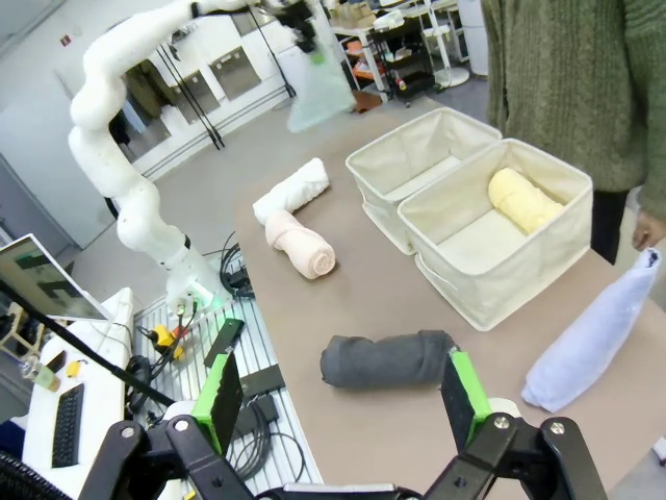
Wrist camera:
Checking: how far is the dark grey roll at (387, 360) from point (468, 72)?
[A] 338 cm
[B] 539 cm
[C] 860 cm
A
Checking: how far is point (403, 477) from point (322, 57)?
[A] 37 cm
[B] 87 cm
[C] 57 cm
B
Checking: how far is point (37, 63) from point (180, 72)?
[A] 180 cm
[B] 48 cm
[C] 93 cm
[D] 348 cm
A
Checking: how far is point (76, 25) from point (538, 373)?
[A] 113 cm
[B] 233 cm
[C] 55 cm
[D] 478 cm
D
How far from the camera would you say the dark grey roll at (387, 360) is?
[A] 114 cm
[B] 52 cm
B
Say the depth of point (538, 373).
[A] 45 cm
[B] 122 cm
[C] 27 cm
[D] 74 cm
A
